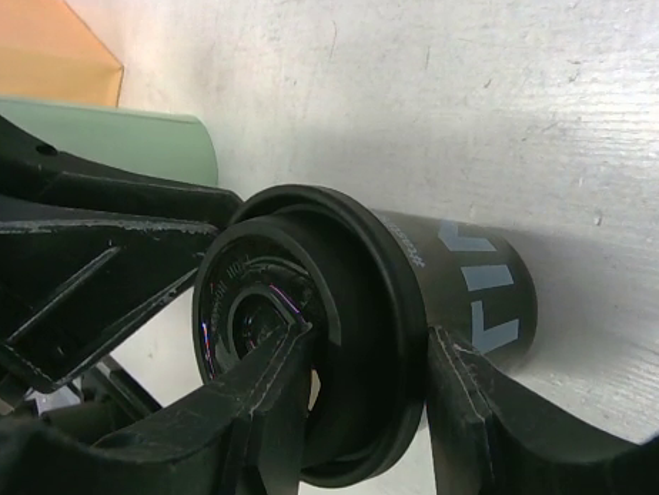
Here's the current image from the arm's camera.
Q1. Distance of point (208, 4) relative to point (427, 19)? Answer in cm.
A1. 21.0 centimetres

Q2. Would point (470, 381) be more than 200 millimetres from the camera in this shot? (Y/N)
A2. N

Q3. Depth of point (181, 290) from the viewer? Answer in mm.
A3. 192 millimetres

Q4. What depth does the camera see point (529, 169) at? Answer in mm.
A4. 208 millimetres

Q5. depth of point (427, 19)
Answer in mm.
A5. 244 millimetres

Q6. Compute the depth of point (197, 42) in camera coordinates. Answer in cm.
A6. 41.1 centimetres

